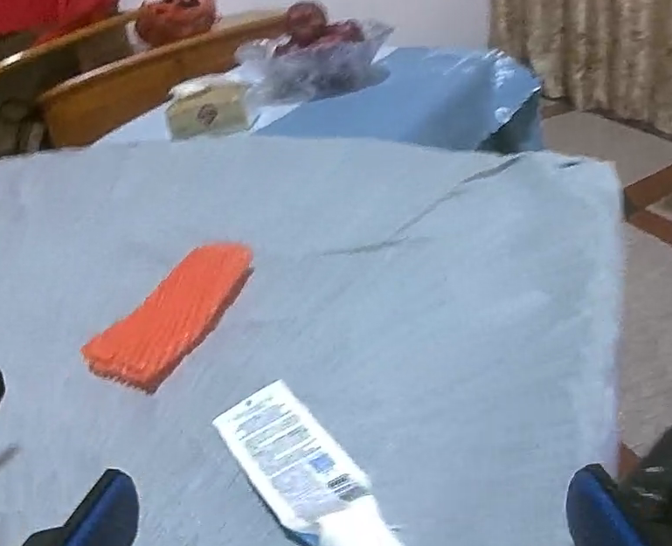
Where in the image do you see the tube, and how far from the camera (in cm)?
[304, 482], 23.3 cm

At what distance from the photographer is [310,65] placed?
77.6cm

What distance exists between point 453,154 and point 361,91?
344 millimetres

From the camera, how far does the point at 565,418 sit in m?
0.222

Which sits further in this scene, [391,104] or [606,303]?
[391,104]

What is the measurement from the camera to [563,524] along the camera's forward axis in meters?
0.177

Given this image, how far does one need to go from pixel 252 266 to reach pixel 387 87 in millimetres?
511

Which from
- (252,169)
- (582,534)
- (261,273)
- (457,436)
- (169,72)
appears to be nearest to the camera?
(582,534)

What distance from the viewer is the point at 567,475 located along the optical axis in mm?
195

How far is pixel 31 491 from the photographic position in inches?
10.05

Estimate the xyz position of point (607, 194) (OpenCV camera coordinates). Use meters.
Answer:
(0.226, -0.069, 0.405)

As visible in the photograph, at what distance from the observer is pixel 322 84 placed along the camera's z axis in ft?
2.649

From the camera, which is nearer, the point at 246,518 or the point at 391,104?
the point at 246,518

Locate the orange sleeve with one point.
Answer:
[169,324]

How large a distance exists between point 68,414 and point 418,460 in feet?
0.728

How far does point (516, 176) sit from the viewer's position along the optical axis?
457 millimetres

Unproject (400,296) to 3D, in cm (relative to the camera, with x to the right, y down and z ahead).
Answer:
(4.2, 1.5, 34.9)

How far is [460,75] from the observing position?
834 millimetres

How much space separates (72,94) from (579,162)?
4.131ft
